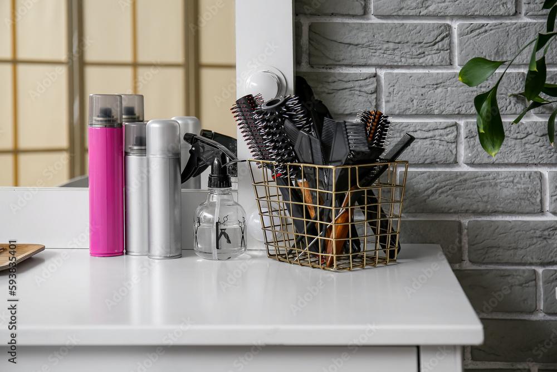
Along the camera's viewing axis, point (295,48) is 108 centimeters out.
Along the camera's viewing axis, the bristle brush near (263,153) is 96 centimeters out.
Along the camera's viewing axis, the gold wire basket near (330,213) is 92 centimeters out.
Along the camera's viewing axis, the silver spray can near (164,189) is 98 centimeters out.
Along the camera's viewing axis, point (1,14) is 108 centimeters out.
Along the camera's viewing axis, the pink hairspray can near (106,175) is 100 centimeters out.
